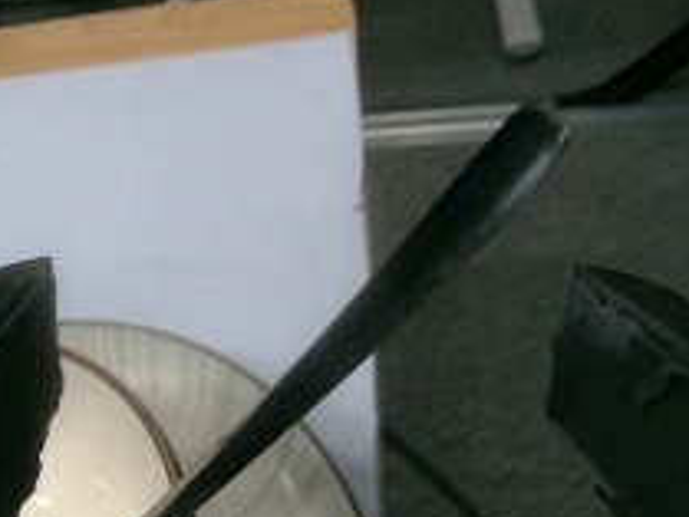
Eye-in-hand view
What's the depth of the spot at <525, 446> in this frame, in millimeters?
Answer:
907
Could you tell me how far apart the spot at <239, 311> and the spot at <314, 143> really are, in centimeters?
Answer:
9.1
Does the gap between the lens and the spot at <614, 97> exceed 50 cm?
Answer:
yes
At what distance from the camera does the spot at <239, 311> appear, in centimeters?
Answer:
24.2
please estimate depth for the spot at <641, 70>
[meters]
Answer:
1.280
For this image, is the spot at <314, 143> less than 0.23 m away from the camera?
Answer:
no
